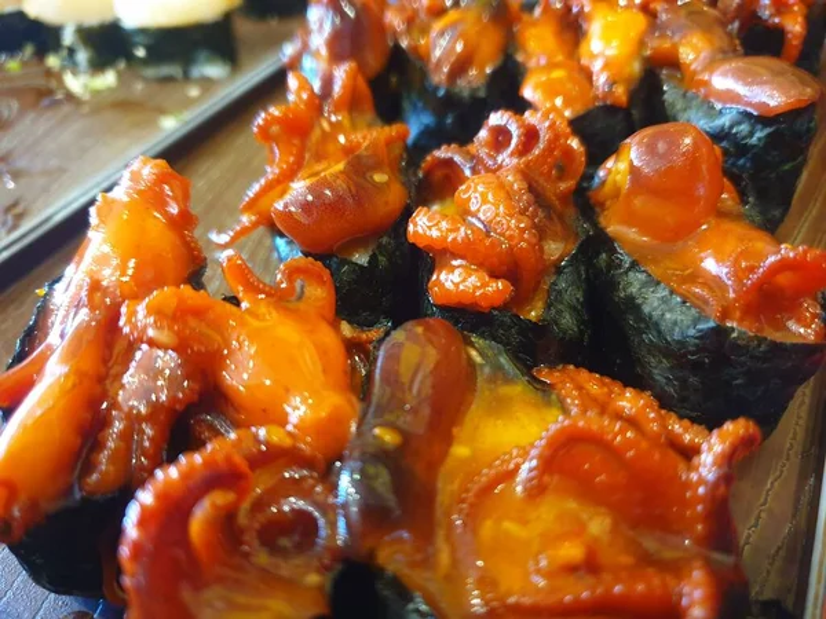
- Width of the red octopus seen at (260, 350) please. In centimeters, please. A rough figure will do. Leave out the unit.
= 4
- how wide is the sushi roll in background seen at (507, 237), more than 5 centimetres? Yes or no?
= no
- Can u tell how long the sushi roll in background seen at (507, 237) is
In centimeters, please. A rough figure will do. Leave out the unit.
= 5
